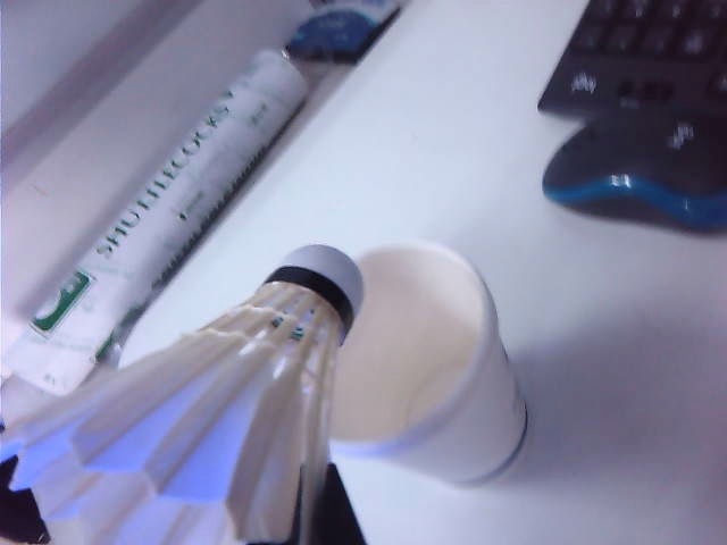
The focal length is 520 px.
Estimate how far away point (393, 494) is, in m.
0.231
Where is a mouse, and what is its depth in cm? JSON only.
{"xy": [654, 169], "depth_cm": 22.3}
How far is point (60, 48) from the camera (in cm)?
49.5
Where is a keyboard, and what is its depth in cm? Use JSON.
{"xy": [637, 56], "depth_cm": 27.2}
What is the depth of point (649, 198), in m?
0.224
